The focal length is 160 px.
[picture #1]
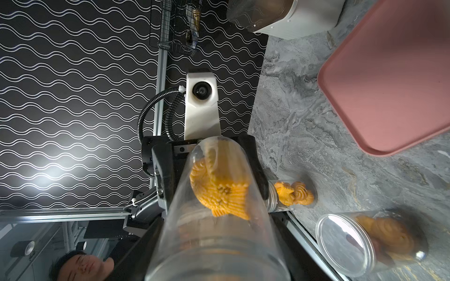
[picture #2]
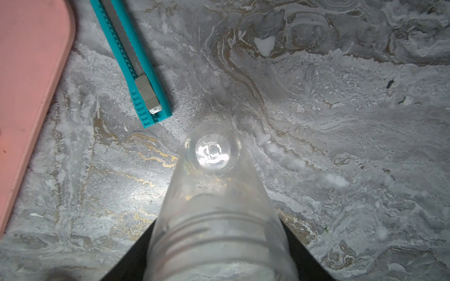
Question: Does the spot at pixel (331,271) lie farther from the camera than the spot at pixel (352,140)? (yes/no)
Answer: Yes.

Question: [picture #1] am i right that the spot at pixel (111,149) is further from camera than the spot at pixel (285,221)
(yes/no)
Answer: Yes.

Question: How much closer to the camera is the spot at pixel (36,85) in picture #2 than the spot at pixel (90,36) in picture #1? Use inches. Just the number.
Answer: 13.9

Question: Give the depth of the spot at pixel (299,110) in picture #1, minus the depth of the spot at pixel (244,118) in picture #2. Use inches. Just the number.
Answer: 10.0

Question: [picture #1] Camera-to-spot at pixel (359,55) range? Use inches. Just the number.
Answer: 11.7

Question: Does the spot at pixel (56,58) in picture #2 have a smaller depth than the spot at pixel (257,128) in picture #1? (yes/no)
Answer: Yes.

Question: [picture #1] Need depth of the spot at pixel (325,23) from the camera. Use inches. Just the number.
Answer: 13.5

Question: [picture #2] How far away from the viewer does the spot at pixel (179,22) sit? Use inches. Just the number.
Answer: 6.2

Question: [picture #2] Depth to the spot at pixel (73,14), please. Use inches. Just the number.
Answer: 5.9

